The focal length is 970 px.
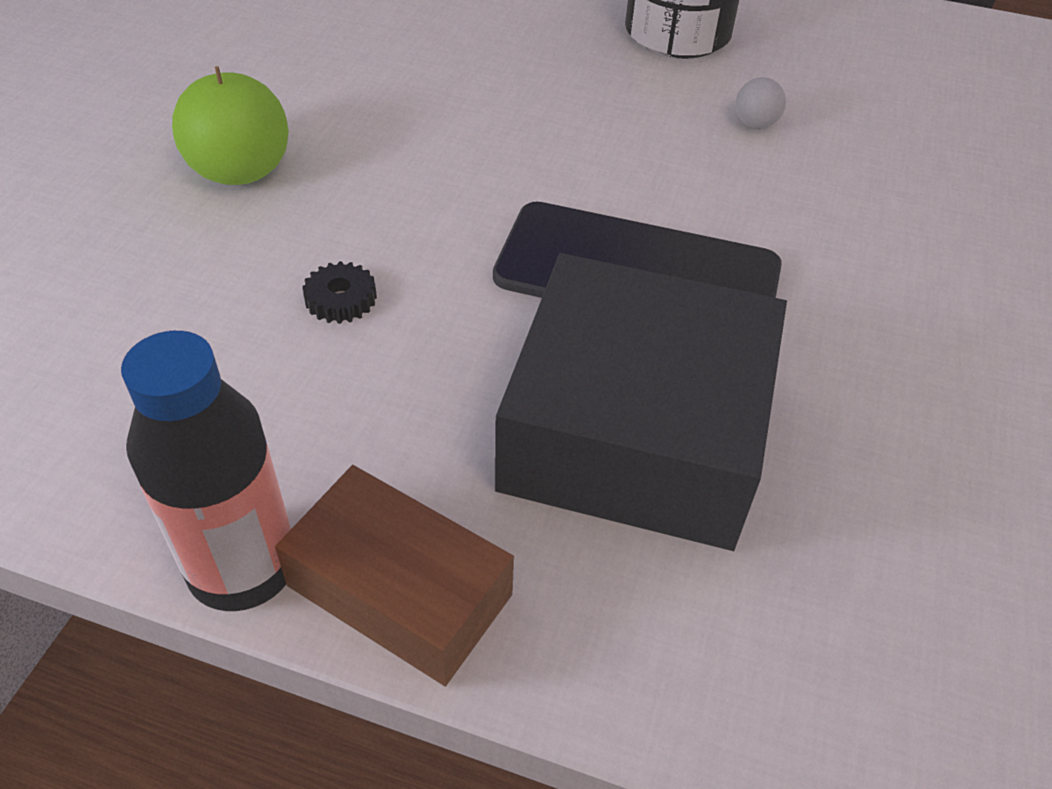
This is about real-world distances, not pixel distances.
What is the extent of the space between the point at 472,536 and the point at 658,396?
100 millimetres

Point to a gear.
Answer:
(339, 302)

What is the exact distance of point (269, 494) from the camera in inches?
14.72

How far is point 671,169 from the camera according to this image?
618mm

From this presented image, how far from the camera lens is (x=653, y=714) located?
38.3cm

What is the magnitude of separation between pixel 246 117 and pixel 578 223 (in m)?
0.20

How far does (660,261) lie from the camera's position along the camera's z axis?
0.55 metres

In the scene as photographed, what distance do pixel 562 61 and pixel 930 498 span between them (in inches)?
16.24

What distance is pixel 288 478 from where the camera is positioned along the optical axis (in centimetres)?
45.2

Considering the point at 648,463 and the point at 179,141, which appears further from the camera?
the point at 179,141

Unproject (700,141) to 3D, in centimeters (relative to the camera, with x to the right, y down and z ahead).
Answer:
(11.6, -16.8, 64.0)

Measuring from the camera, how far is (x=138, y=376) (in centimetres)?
32.0

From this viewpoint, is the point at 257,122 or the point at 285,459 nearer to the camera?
the point at 285,459

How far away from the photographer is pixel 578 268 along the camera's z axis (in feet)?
1.54

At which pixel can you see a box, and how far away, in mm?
[642, 401], 415 mm

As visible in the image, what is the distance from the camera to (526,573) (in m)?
0.42

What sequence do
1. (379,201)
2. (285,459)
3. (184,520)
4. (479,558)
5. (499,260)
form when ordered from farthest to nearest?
1. (379,201)
2. (499,260)
3. (285,459)
4. (479,558)
5. (184,520)

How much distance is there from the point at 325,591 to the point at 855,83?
0.53 metres

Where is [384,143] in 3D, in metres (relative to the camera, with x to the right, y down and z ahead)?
(-0.092, -0.163, 0.627)
